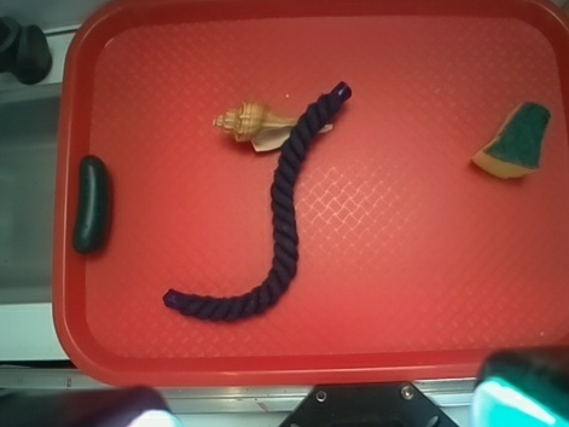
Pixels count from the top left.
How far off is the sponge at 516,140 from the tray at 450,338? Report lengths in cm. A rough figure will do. Approx. 15cm
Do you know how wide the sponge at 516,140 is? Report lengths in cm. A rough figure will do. Approx. 4cm
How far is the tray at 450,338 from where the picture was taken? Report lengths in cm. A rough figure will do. Approx. 29cm
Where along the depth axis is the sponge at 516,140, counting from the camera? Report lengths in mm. Approx. 291mm
